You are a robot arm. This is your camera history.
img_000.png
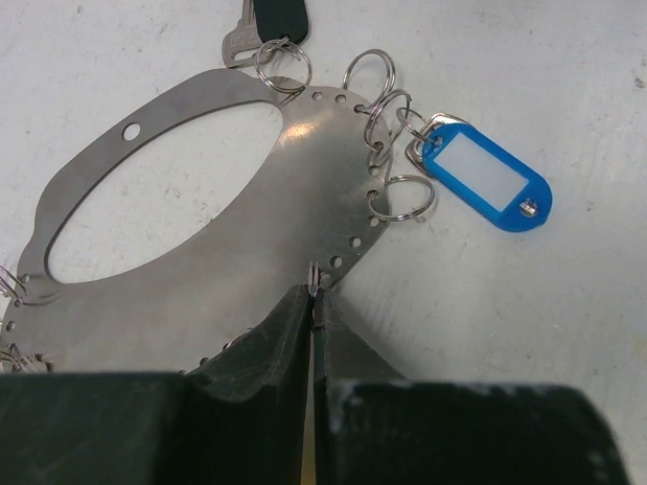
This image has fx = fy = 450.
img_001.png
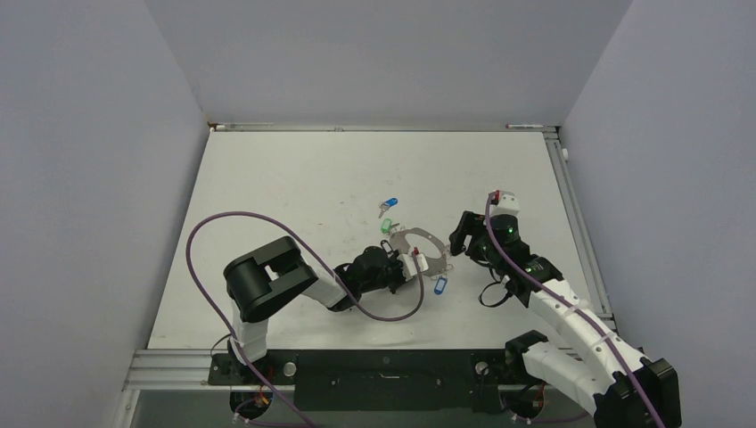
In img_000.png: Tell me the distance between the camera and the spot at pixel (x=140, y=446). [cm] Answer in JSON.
{"value_cm": 3.1}
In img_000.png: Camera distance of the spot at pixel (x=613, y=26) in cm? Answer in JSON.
{"value_cm": 16.2}
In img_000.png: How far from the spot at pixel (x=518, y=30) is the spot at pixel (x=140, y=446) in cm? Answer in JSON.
{"value_cm": 18.9}
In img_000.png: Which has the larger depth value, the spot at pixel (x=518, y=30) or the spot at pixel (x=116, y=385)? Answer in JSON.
{"value": "spot at pixel (x=518, y=30)"}
